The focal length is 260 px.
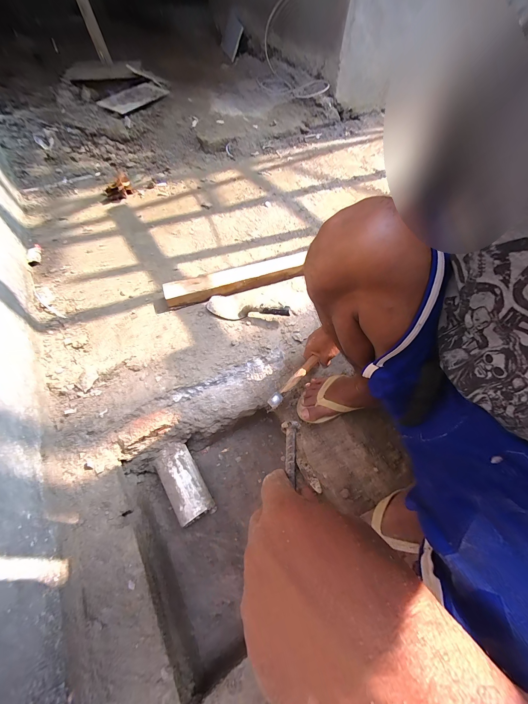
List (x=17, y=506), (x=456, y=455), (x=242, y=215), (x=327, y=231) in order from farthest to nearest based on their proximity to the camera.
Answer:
(x=242, y=215) → (x=17, y=506) → (x=456, y=455) → (x=327, y=231)

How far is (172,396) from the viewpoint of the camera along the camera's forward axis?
674mm

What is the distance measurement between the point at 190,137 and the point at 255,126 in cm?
45.3

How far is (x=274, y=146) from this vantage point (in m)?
1.631

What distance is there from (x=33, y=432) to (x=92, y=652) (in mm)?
388

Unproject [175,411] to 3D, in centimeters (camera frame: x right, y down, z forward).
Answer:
(-23.0, 15.4, 67.6)

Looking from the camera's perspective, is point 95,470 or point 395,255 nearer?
point 395,255

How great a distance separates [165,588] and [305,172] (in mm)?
1796

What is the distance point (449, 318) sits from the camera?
0.971 ft

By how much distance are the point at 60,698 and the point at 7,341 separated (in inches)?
24.85

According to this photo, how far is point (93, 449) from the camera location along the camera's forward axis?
0.604m

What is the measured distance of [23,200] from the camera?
1.071 meters

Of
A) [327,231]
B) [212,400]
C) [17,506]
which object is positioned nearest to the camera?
[327,231]

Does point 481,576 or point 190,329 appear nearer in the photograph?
point 481,576

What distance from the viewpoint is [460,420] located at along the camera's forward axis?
1.092 feet

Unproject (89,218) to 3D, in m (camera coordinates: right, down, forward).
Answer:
(-0.728, -0.560, 1.087)

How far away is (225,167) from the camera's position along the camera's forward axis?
1506mm

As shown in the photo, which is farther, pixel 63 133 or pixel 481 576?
pixel 63 133

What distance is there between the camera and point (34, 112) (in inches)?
46.87

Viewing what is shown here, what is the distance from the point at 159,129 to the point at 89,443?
66.29 inches

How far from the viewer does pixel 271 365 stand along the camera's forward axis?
74.3cm

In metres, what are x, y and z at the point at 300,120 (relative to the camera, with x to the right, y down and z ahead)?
(0.246, -1.564, 1.754)

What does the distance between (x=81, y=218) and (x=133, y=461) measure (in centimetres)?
103.0
